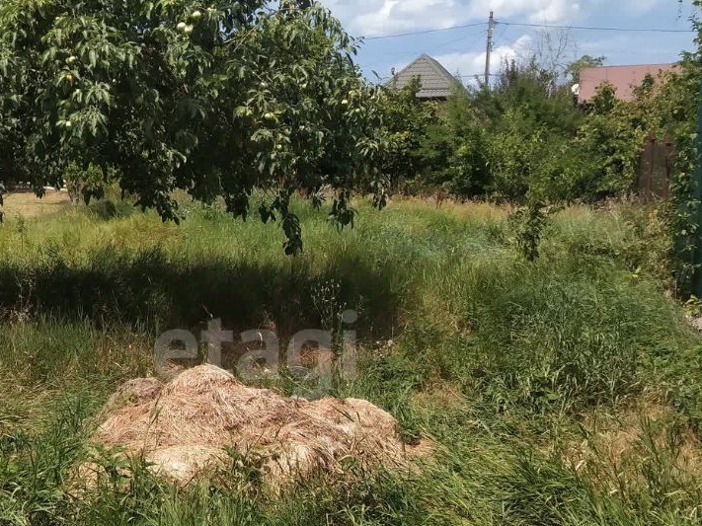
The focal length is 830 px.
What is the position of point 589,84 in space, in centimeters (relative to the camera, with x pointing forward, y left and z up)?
(4114, -1125, 850)

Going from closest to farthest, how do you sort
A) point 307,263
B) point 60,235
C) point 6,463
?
point 6,463 → point 307,263 → point 60,235

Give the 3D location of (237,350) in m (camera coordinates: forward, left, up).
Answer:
(6.79, 0.94, -0.72)

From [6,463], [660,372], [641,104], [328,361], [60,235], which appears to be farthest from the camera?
[641,104]

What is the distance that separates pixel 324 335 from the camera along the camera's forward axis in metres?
7.02

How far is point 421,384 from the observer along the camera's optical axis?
233 inches

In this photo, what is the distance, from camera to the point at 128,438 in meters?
4.18

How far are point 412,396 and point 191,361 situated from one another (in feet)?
5.88

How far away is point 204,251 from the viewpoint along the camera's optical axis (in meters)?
8.99

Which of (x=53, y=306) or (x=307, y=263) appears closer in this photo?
(x=53, y=306)

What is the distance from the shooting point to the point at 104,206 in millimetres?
12380

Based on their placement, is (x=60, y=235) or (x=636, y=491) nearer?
(x=636, y=491)

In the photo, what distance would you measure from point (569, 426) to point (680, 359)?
139 cm

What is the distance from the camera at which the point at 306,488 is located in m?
3.63

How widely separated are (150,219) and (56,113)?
6321 mm

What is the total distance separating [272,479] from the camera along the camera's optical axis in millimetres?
3751

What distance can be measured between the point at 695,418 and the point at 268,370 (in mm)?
2858

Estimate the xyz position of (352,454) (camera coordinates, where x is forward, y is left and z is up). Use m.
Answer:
(4.11, -0.01, -0.94)

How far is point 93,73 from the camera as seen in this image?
192 inches

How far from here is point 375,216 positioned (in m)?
12.3

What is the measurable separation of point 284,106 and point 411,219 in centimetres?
693

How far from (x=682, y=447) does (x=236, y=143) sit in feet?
11.1

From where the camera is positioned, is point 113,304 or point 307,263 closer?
point 113,304
